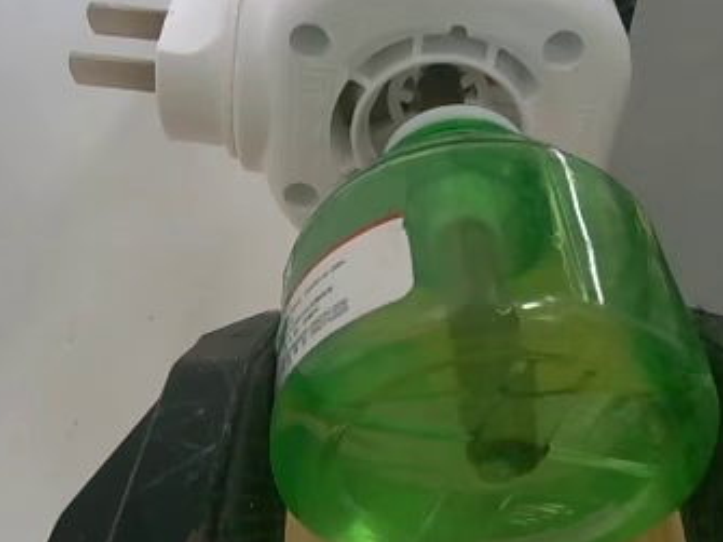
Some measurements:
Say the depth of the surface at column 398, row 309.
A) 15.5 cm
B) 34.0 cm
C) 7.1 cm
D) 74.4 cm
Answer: C) 7.1 cm
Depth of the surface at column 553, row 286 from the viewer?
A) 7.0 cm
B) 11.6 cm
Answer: A) 7.0 cm
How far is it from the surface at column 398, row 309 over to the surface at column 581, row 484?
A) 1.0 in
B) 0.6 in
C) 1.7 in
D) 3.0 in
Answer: A) 1.0 in
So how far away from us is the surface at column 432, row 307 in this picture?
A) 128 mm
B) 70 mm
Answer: B) 70 mm
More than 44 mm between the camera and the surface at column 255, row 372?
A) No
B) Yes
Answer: B) Yes
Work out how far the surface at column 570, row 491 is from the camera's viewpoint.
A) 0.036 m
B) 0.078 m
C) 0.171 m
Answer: B) 0.078 m
